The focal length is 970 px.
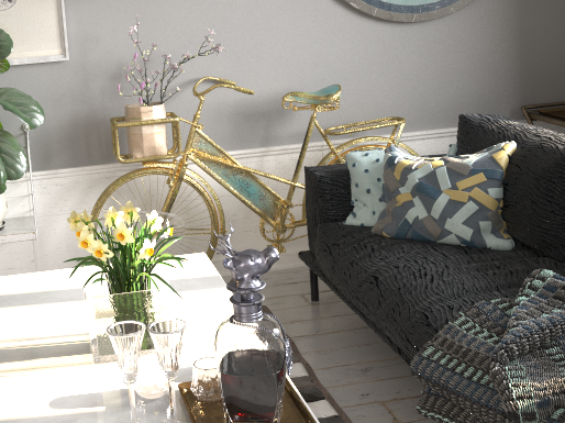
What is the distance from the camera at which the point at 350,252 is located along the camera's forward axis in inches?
147

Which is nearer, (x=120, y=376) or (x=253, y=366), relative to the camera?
(x=253, y=366)

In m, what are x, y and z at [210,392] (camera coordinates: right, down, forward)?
(-0.16, 0.39, 2.18)

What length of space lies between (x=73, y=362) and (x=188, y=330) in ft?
1.09

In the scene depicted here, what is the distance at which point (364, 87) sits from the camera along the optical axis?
4.68m

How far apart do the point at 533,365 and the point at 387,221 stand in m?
1.30

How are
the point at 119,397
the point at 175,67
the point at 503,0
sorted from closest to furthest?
the point at 119,397 → the point at 175,67 → the point at 503,0

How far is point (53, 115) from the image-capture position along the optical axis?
4.33 metres

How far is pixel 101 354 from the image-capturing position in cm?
243

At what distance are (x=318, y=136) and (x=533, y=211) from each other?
1.46m

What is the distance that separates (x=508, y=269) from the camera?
331 cm

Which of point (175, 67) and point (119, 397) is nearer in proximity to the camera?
point (119, 397)

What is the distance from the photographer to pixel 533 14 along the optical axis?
4823 millimetres

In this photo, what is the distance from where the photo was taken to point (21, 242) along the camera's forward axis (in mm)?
4420

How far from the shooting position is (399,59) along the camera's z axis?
4.70 metres

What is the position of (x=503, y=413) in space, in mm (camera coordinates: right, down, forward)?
(517, 471, 2445)

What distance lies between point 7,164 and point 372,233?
153 cm

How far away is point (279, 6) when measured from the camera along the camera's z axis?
14.7ft

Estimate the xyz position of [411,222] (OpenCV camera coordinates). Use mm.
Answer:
(465, 35, 3642)

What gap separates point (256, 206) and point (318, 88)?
646 mm

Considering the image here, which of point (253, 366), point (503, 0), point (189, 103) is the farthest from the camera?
point (503, 0)

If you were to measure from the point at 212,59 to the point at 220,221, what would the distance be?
0.75m
